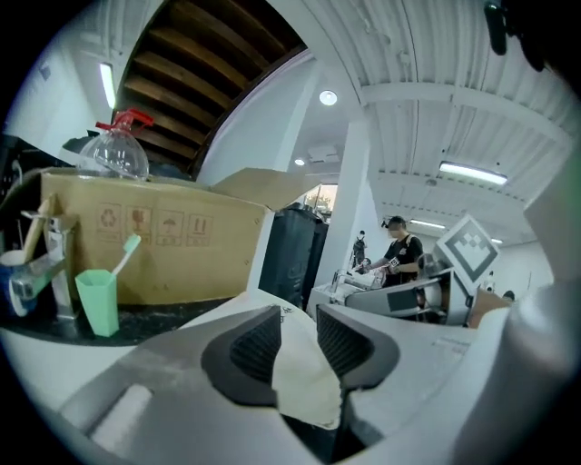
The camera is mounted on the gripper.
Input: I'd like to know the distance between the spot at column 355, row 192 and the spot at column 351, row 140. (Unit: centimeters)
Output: Just about 67.9 centimeters.
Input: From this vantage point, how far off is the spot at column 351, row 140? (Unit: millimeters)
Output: I'd say 1305 millimeters.
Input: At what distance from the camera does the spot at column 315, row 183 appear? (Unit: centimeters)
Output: About 49.1 centimeters from the camera.
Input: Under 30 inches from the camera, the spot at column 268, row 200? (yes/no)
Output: Yes
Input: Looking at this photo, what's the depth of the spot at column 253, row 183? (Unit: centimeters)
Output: 57.1 centimeters.
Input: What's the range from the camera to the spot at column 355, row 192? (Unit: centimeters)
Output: About 121.6 centimeters.
